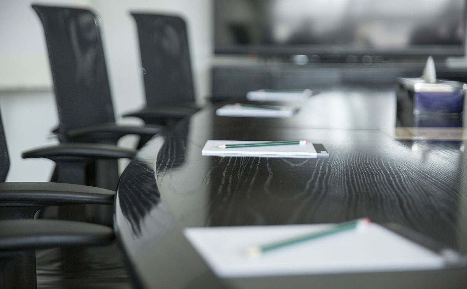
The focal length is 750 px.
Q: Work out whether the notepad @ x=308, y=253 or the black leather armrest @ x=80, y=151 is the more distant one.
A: the black leather armrest
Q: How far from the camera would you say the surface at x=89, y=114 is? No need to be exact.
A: approximately 221 cm
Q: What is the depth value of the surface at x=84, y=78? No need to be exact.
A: approximately 222 cm
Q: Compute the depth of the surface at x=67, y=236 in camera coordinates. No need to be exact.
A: approximately 118 cm
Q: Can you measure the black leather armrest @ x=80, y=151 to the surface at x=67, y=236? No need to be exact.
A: approximately 59 cm
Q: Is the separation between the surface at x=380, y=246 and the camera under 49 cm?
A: no
